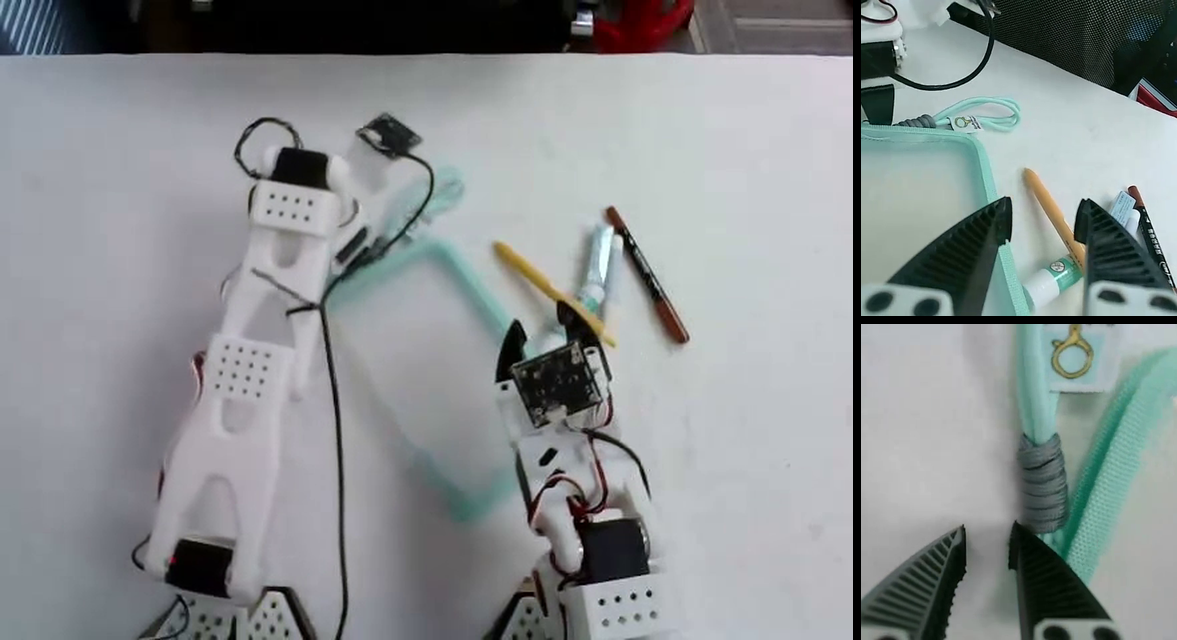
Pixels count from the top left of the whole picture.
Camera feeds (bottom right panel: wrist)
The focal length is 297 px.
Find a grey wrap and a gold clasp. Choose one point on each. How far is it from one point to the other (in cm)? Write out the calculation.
Grey wrap: pixel (1041, 482), depth ≈ 12.7 cm
Gold clasp: pixel (1072, 353), depth ≈ 11.5 cm
Offset across the image ≈ 5.0 cm
Depth offset = 12.7 - 11.5 = 1.2 cm
Total distance = √(offset across the image² + depth offset²) = √(5.0² + 1.2²) = 5.1 cm
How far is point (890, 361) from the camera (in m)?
0.122
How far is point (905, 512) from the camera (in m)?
0.141
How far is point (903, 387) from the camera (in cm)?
12.5
